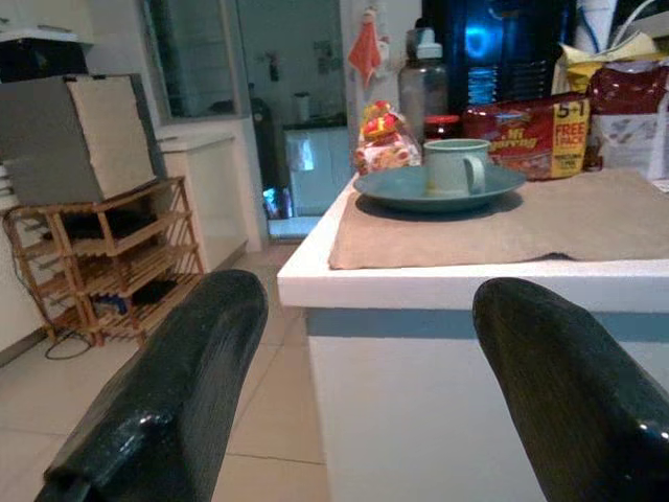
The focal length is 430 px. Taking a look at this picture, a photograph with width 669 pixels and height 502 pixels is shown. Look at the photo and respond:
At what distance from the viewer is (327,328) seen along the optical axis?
420mm

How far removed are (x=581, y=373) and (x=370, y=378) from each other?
38.9 centimetres

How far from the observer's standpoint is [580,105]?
0.613 metres

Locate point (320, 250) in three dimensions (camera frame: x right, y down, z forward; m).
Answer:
(-0.019, 0.000, 0.456)

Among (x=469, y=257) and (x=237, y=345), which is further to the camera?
(x=469, y=257)

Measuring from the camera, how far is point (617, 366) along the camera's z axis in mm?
63

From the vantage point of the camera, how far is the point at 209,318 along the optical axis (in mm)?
74

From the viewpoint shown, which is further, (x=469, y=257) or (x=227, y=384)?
(x=469, y=257)

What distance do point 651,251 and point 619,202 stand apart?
169 mm

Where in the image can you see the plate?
(401,187)

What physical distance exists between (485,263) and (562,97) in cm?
40.1

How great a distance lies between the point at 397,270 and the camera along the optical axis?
0.383m

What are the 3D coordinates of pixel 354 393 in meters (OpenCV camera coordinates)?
(0.018, 0.151, 0.449)

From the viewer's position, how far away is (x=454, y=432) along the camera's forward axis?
44.6 cm

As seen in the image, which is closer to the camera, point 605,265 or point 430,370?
point 605,265

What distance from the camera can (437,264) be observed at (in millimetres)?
389

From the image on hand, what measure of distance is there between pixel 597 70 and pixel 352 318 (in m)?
0.542

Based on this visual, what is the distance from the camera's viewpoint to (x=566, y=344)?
0.069 meters
